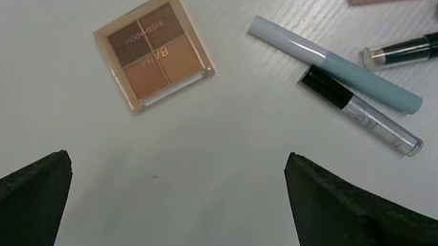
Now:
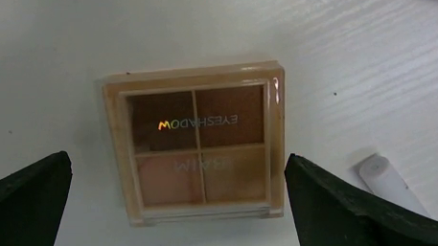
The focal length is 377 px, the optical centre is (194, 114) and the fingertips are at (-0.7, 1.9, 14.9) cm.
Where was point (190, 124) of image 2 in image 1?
[140, 35]
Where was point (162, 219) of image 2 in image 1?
[151, 103]
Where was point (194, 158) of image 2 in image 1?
[151, 55]
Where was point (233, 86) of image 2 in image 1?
[154, 9]
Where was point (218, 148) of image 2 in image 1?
[162, 46]
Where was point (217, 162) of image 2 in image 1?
[164, 53]
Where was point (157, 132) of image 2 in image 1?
[127, 48]
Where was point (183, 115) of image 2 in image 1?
[136, 33]
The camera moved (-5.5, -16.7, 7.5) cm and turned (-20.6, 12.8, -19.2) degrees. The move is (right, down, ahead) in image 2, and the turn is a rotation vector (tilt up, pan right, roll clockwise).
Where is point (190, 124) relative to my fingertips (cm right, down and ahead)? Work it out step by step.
In image 1: (140, 35)
Lens distortion: small
Corrected for the turn = (140, 35) rotated by (20.6, -12.8, 19.2) degrees = (96, -167)
Disparity in y = -167 - 124 = -291 px
Pixels from centre = -167 - 114 = -281 px
Depth = (focal length · move down - pixels from centre · move ahead) / disparity = (377 · (-16.7) - (-281) · 7.5) / (-291) = (-6295.9 - (-2107.5)) / (-291) = -4188.4 / (-291) = 14.4 cm
Right of the camera = (x - centre x) · depth / focal length = (190 - 194) · 14.4 / 377 = -0.2 cm
Down from the camera = (y - centre y) · depth / focal length = (124 - 114) · 14.4 / 377 = 0.4 cm
From the fingertips = (right, down, depth) - fingertips = (-0.2, 0.4, 14.4) - (-0.7, 1.9, 14.9) = (0.5, -1.5, -0.5) cm
Between the fingers? maybe
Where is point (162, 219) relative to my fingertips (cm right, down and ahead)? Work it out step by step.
In image 1: (151, 103)
Lens distortion: small
Corrected for the turn = (151, 103) rotated by (20.6, -12.8, 19.2) degrees = (87, -75)
Disparity in y = -75 - 219 = -294 px
Pixels from centre = -75 - 114 = -189 px
Depth = (focal length · move down - pixels from centre · move ahead) / disparity = (377 · (-16.7) - (-189) · 7.5) / (-294) = (-6295.9 - (-1417.5)) / (-294) = -4878.4 / (-294) = 16.6 cm
Right of the camera = (x - centre x) · depth / focal length = (162 - 194) · 16.6 / 377 = -1.4 cm
Down from the camera = (y - centre y) · depth / focal length = (219 - 114) · 16.6 / 377 = 4.6 cm
From the fingertips = (right, down, depth) - fingertips = (-1.4, 4.6, 16.6) - (-0.7, 1.9, 14.9) = (-0.7, 2.7, 1.7) cm
Between the fingers? no
